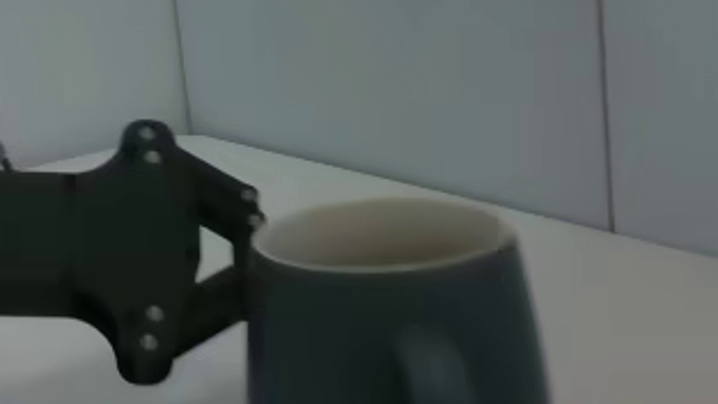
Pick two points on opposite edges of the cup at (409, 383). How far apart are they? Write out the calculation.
Real size ≈ 8.8 cm
Edge pixels: (249, 388), (547, 379)
Size in the image = √((547 − 249)² + (388 − 379)²) = 298 px
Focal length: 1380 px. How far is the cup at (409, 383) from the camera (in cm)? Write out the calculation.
Depth = focal length × real size ÷ size in the image = 1380 × 8.8 ÷ 298 = 40.8 cm
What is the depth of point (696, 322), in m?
0.563
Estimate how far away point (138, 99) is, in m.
1.002
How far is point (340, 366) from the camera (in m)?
0.393
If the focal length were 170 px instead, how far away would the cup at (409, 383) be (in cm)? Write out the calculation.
Depth = focal length × real size ÷ size in the image = 170 × 8.8 ÷ 298 = 5.0 cm
